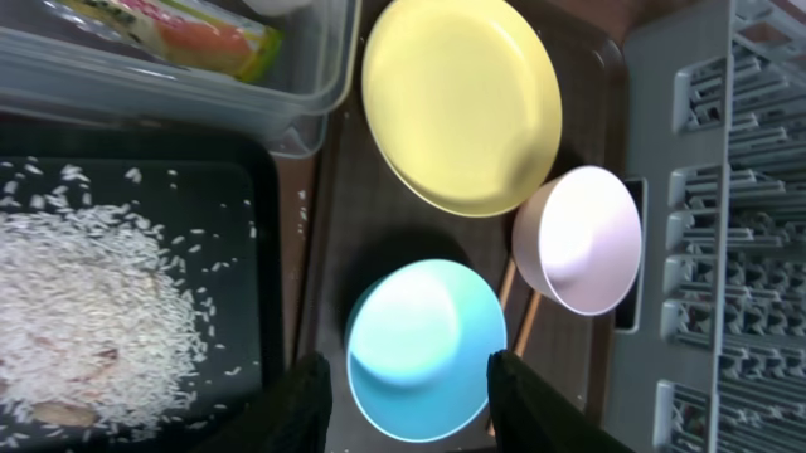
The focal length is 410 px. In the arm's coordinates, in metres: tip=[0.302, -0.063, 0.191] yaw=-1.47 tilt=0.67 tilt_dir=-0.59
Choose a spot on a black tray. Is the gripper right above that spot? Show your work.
Black tray: at (222, 164)
Spot straight below the gripper: (279, 295)
Offset right in the picture ≈ -0.032 m
Offset up in the picture ≈ 0.082 m
Picture right, in the arm's axes = (cos(yaw), sin(yaw)) = (cos(-1.47), sin(-1.47)) = (0.101, -0.995)
Picture up, in the arm's axes = (-sin(yaw), cos(yaw)) = (0.995, 0.101)
Move = offset right * picture right + offset up * picture up = -0.032 * (0.101, -0.995) + 0.082 * (0.995, 0.101) = (0.078, 0.040) m
New position = tip + move = (0.302, -0.063) + (0.078, 0.040) = (0.380, -0.023) m
Distance to move = sqrt(0.078^2 + 0.040^2) = 0.088 m
Lined up (within 0.02 m)? 0.088 >= 0.02, so no
